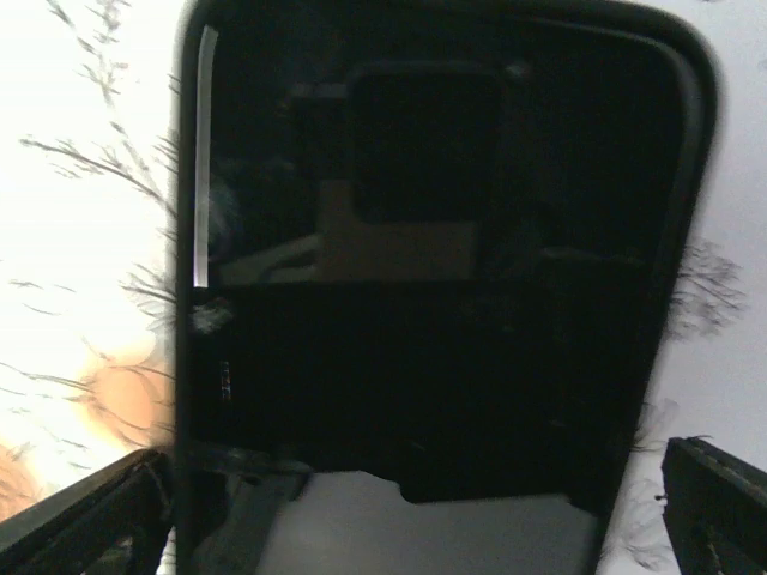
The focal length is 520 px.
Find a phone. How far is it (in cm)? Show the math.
Location: (445, 150)
Edge pixels: (179, 282), (672, 287)
Size in pixels = √((672 − 179)² + (287 − 282)²) = 493 px
Actual size ≈ 8.6 cm
Distance = focal length × actual size ÷ size in pixels = 520 × 8.6 ÷ 493 = 9.1 cm
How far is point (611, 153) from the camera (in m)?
0.084
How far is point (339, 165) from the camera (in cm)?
8.3
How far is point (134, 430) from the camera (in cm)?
9.4
